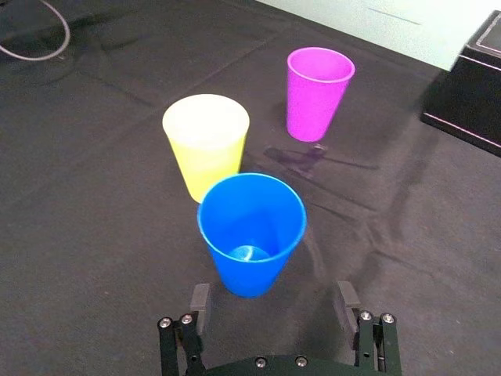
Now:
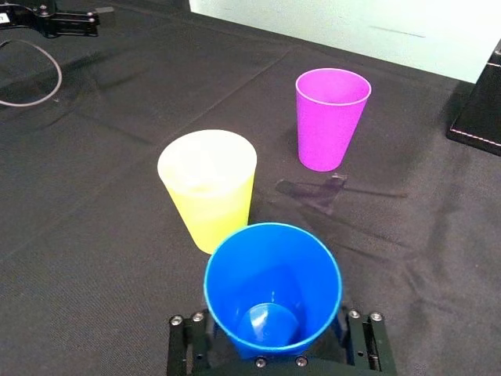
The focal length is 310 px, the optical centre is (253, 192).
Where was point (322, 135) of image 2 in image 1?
[307, 108]
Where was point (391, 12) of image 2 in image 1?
out of view
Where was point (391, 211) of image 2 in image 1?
[362, 179]
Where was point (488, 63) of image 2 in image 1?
[460, 55]
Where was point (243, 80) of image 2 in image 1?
[242, 52]
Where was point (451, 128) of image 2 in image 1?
[425, 112]
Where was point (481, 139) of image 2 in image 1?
[449, 123]
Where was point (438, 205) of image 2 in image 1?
[403, 178]
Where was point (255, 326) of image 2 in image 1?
hidden
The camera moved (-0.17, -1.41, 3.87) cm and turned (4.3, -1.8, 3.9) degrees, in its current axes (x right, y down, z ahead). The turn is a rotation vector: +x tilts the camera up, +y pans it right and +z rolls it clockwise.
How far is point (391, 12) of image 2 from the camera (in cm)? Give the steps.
Match in image 1: out of view, so can't triangulate
Depth ~ 65.5 cm
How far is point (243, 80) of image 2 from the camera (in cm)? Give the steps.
Match in image 1: (242, 52)
Lens distortion: small
With the camera's turn undone = (242, 52) rotated by (-4.3, 1.8, -3.9) degrees = (244, 80)
Parallax in x = 244 - 243 = 1 px, too small to triangulate
Depth ~ 43.9 cm
